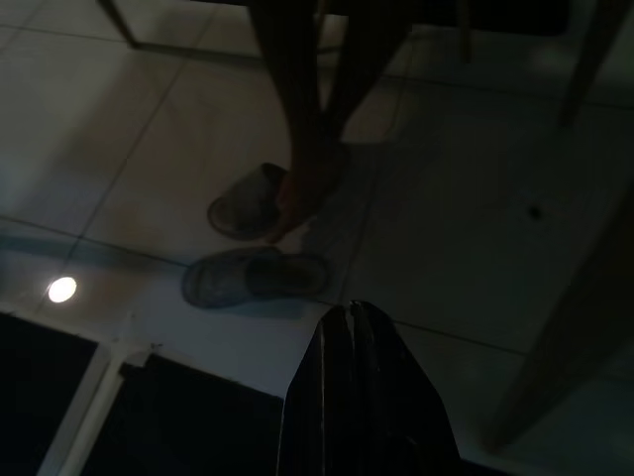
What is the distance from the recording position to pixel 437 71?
0.902 meters

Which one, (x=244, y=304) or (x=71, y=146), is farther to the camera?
(x=71, y=146)

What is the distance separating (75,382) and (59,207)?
14.95 inches

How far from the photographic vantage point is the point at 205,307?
71.1cm

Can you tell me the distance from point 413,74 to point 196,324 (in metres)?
0.704

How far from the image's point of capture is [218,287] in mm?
670

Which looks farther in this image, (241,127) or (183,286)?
(241,127)

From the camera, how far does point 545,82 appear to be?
851 millimetres

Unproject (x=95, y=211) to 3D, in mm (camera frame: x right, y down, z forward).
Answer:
(-465, -45, 841)

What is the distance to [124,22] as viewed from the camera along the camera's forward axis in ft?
3.335

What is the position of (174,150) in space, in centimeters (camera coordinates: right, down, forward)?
(-31.4, -18.2, 88.5)

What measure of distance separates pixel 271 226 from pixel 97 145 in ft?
1.576

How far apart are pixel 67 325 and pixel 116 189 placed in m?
0.292

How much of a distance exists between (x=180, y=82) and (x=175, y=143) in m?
0.183

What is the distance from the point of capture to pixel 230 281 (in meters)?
0.663

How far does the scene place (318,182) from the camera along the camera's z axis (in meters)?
0.723

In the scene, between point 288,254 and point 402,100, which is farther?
point 402,100

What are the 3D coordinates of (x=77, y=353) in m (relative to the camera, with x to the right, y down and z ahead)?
(-0.423, 0.213, 0.707)

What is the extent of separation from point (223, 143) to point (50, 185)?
0.396 meters

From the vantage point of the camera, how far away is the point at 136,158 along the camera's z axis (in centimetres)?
88.8

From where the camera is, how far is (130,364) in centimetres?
68.7
